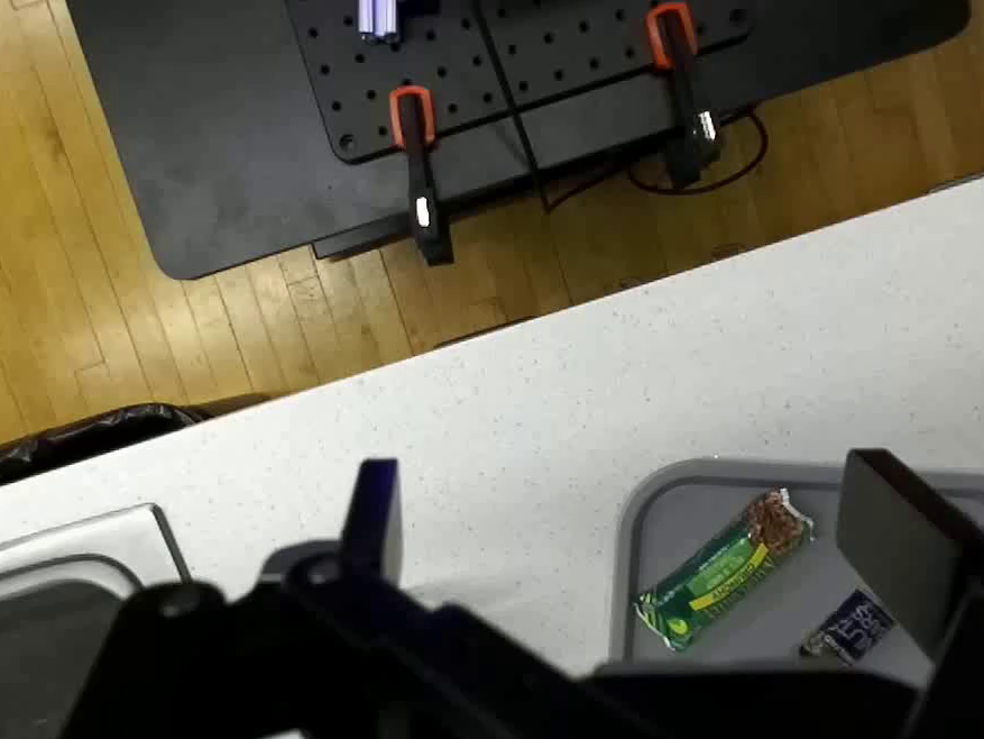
1. How much length does the green granola bar have?
Around 13.0 cm
2. gripper aperture needed for the green granola bar?
Around 4.3 cm
3. The gray tray is how far from the camera?
Around 59.0 cm
4. Estimate depth: the green granola bar.
Around 57.2 cm
